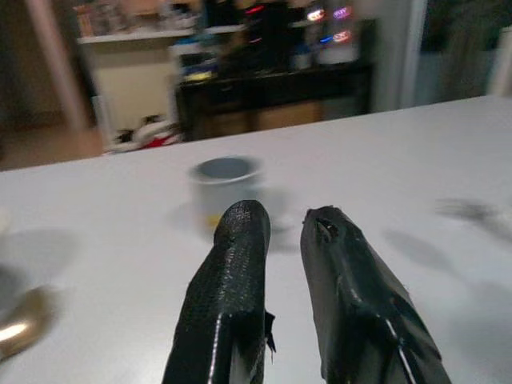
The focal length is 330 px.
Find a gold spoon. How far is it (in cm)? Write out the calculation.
Position in the image: (27, 323)
Opposite edges: (9, 315), (38, 339)
Span in the image = √((38 - 9)² + (339 - 315)²) = 38 px
Actual span ≈ 3.1 cm
Depth = focal length · actual span / span in the image = 330 · 3.1 / 38 = 26.9 cm
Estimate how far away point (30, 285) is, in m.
0.335
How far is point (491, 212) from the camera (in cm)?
39.6
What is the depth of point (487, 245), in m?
0.345
